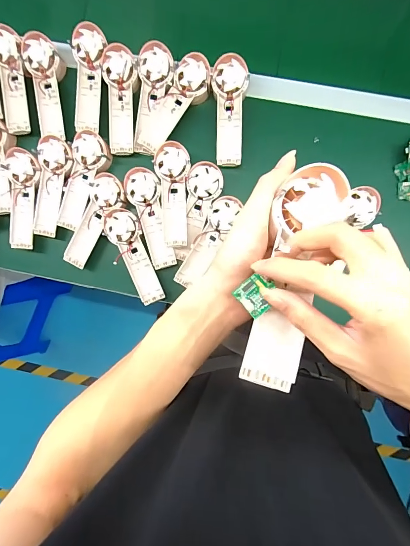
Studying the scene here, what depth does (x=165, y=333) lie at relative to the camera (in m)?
0.285

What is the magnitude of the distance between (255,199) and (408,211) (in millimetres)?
457

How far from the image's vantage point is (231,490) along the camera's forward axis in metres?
0.221

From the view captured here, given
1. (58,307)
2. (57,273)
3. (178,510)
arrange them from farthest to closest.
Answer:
1. (58,307)
2. (57,273)
3. (178,510)

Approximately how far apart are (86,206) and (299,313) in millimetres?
497

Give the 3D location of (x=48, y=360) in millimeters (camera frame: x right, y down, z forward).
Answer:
(-693, 387, 1474)

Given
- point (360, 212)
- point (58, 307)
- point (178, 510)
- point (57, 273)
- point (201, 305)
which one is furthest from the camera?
point (58, 307)

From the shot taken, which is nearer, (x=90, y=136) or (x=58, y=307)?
(x=90, y=136)

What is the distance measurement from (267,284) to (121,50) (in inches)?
21.28

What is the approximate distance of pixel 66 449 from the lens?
289mm

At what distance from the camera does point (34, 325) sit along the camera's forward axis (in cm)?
130.0

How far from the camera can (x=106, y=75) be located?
1.931ft

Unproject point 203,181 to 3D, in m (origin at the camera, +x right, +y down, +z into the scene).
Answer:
(-0.002, -0.156, 0.567)

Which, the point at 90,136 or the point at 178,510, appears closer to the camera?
the point at 178,510

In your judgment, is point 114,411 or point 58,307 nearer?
point 114,411

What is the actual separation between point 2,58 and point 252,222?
0.627 m

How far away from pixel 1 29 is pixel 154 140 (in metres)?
0.335

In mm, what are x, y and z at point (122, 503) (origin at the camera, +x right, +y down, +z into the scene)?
(-50, 141, 203)

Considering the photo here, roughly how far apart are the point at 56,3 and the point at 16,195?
1.268ft

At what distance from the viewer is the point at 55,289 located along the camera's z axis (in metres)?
1.318

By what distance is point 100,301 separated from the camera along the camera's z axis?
1478 mm

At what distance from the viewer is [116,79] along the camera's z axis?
1.921 feet

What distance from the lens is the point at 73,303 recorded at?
56.77 inches
